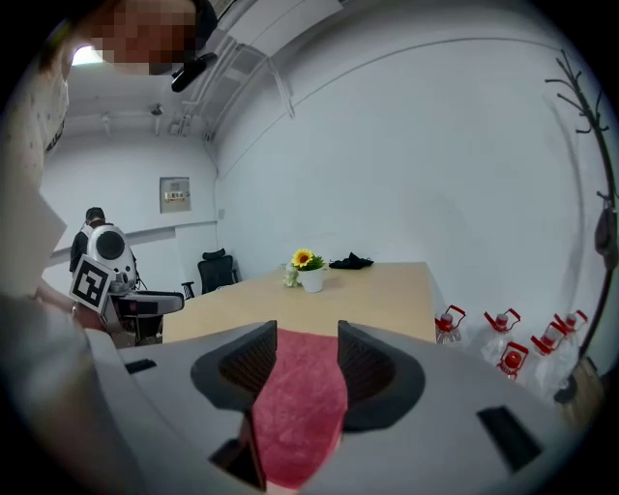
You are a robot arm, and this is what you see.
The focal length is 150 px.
1. Need to know how much deeper the surface at <253, 271> is than the surface at <308, 284>.
With the surface at <308, 284> set to zero depth, the surface at <253, 271> sits at 118.4 cm.
2. Can you measure the surface at <362, 212> to the surface at <222, 239>?
Going straight from the surface at <362, 212> to the surface at <222, 239> covers 215.4 cm.
3. Work out whether the surface at <283, 199> or the surface at <362, 212> is the more distant one.
From the camera's viewpoint, the farther of the surface at <283, 199> and the surface at <362, 212> is the surface at <283, 199>.
4. Find the depth of the surface at <222, 239>.
The surface at <222, 239> has a depth from the camera of 216.7 cm.
